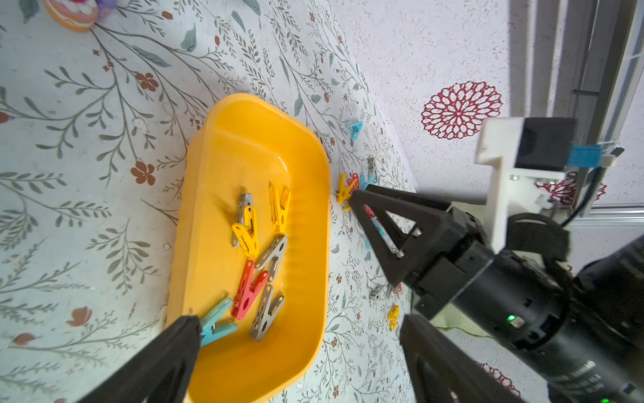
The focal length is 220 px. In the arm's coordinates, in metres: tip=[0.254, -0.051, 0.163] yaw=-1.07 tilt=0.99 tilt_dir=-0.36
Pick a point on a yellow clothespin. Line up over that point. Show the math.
Yellow clothespin: at (245, 231)
Spot straight below the gripper: (169, 274)
Error right in the image ≈ 0.052 m
Error up in the image ≈ 0.035 m
Image right, in the arm's axes = (cos(yaw), sin(yaw)) = (cos(-1.07), sin(-1.07)) = (0.480, -0.877)
Image up, in the arm's axes = (-sin(yaw), cos(yaw)) = (0.877, 0.480)
Move = error right × image right + error up × image up = 0.052 × (0.480, -0.877) + 0.035 × (0.877, 0.480) = (0.056, -0.029) m
Goal = tip + move = (0.254, -0.051) + (0.056, -0.029) = (0.310, -0.080) m
Distance to move = √(0.056² + (-0.029)²) = 0.063 m
Already lined up (within 0.02 m)? 0.063 ≥ 0.02, so no
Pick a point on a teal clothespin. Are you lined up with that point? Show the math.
Teal clothespin: at (213, 333)
Spot straight below the gripper: (169, 274)
Error right in the image ≈ 0.036 m
Error up in the image ≈ -0.054 m
Image right, in the arm's axes = (cos(yaw), sin(yaw)) = (cos(-1.07), sin(-1.07)) = (0.480, -0.877)
Image up, in the arm's axes = (-sin(yaw), cos(yaw)) = (0.877, 0.480)
Move = error right × image right + error up × image up = 0.036 × (0.480, -0.877) + (-0.054) × (0.877, 0.480) = (-0.030, -0.057) m
Goal = tip + move = (0.254, -0.051) + (-0.030, -0.057) = (0.224, -0.108) m
Distance to move = √((-0.030)² + (-0.057)²) = 0.064 m
Lined up (within 0.02 m)? 0.064 ≥ 0.02, so no
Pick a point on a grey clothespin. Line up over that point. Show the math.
Grey clothespin: at (267, 311)
Spot straight below the gripper: (169, 274)
Error right in the image ≈ 0.097 m
Error up in the image ≈ -0.051 m
Image right, in the arm's axes = (cos(yaw), sin(yaw)) = (cos(-1.07), sin(-1.07)) = (0.480, -0.877)
Image up, in the arm's axes = (-sin(yaw), cos(yaw)) = (0.877, 0.480)
Move = error right × image right + error up × image up = 0.097 × (0.480, -0.877) + (-0.051) × (0.877, 0.480) = (0.002, -0.110) m
Goal = tip + move = (0.254, -0.051) + (0.002, -0.110) = (0.256, -0.161) m
Distance to move = √(0.002² + (-0.110)²) = 0.110 m
Already lined up (within 0.02 m)? 0.110 ≥ 0.02, so no
